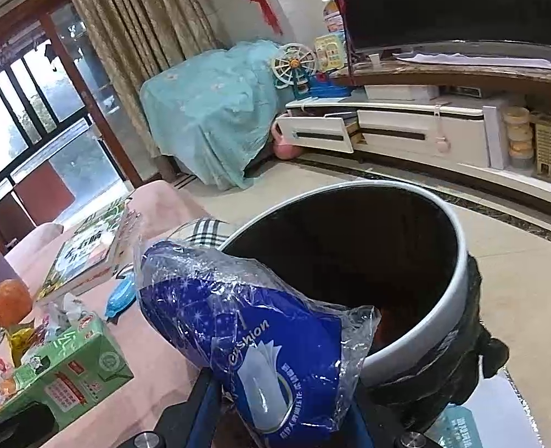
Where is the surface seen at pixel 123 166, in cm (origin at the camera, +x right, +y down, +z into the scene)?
(-125.0, -52.2, 260.7)

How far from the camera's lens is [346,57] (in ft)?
4.718

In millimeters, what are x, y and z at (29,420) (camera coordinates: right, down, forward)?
(-122, 88, 111)

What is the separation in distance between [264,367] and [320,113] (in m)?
1.620

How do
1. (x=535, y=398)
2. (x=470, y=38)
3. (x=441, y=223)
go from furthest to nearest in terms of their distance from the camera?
1. (x=470, y=38)
2. (x=535, y=398)
3. (x=441, y=223)

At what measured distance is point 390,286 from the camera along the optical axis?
0.982 ft

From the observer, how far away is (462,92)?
100.9 cm

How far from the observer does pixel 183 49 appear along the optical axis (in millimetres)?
2415

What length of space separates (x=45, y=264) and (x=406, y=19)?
1.415m

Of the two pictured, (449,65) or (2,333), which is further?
(449,65)

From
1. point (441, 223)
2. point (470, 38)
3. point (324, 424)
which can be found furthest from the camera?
point (470, 38)

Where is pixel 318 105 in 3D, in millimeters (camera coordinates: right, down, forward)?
(200, -576, 1556)

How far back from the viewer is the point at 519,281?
26.93 inches

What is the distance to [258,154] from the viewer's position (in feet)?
6.297

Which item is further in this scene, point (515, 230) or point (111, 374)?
point (515, 230)

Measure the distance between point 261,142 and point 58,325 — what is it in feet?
5.497

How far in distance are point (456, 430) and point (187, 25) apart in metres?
2.949

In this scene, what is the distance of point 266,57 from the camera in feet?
5.828

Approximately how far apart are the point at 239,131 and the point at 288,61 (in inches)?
18.80

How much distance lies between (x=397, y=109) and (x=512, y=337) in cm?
89.4

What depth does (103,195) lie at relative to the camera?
3539 mm

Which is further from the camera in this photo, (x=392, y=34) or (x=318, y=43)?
(x=318, y=43)

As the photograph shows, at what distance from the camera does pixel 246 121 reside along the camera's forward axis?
1.804 m
